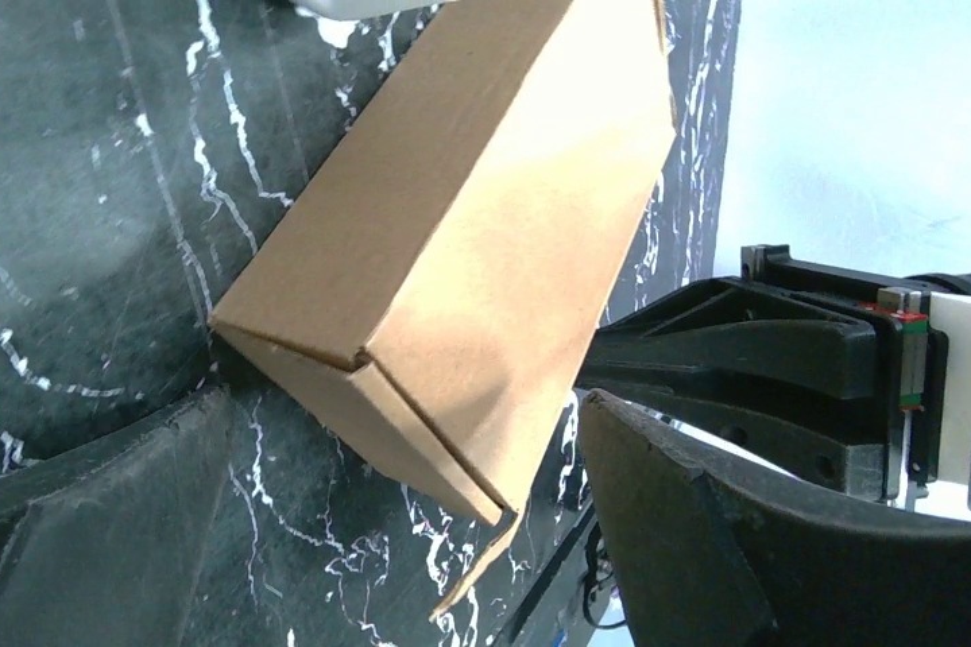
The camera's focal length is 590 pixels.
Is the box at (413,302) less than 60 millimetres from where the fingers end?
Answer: yes
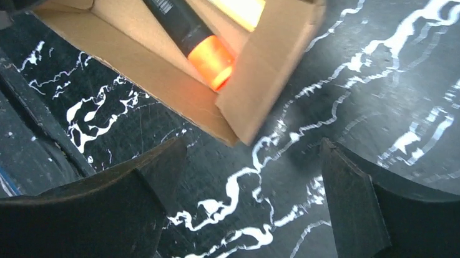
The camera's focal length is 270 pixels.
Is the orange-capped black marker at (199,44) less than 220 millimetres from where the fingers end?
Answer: yes
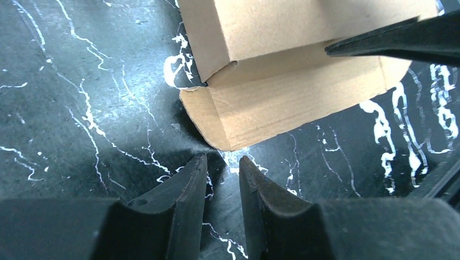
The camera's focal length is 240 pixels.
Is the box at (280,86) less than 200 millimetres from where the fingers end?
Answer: yes
